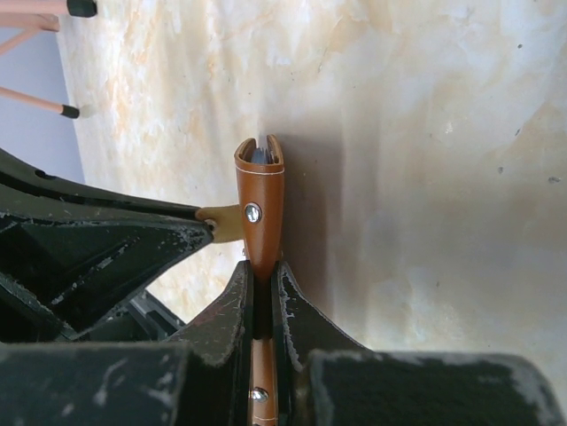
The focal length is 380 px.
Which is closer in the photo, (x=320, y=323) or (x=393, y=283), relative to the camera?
(x=320, y=323)

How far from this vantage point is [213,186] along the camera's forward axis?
0.254 m

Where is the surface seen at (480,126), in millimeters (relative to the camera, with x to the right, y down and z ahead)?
(54, -24, 106)

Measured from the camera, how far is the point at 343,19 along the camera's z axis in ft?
0.453

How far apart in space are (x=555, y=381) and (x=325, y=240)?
9.3cm

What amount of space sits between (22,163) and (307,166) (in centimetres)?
13.0

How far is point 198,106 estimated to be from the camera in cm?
25.1

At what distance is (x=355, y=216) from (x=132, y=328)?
46.1 cm

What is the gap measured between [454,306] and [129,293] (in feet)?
0.477

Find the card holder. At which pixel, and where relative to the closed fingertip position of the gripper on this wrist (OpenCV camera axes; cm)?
(259, 209), offset (-0.1, -2.3, -2.7)

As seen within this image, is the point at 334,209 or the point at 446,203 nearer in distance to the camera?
the point at 446,203

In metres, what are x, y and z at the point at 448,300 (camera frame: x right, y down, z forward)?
(0.054, 0.028, 0.125)

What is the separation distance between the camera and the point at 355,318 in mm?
163

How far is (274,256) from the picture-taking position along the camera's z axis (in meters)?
0.127

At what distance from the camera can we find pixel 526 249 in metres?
0.102

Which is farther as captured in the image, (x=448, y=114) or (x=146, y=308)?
(x=146, y=308)

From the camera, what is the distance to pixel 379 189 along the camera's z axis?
14.0cm

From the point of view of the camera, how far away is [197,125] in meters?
0.257
